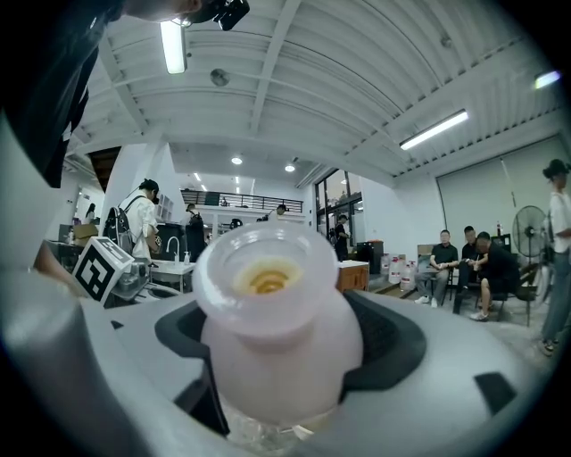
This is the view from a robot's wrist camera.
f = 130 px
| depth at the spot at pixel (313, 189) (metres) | 8.0 |
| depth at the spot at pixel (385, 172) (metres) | 2.9 |
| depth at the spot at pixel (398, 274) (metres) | 2.2 |
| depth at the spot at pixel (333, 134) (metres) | 1.9 |
